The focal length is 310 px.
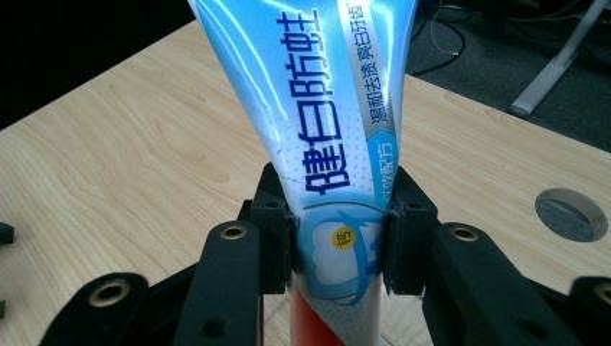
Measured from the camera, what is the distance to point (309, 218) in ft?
0.265

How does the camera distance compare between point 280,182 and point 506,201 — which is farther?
point 506,201

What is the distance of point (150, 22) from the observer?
0.617 m

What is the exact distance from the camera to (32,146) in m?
0.367

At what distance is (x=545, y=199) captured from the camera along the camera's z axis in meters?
0.266

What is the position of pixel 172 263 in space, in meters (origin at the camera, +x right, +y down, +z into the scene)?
(-0.111, 0.076, 0.262)

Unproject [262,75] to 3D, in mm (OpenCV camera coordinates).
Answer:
(-11, -25, 81)

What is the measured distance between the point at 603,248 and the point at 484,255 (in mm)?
253

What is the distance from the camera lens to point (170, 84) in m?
0.410

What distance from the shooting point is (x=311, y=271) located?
83 mm

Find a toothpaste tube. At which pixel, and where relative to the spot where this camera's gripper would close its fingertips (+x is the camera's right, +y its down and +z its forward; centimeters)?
(317, 108), offset (-0.6, -2.3, -3.2)

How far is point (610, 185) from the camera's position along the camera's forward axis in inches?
10.36

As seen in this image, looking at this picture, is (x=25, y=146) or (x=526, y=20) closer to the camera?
(x=25, y=146)

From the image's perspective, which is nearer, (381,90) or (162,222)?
(381,90)

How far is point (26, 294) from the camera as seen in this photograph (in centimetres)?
26.0

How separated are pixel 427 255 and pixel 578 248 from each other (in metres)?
0.239

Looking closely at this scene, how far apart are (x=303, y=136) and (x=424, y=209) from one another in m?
0.035

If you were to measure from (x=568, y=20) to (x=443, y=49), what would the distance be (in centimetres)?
56.9
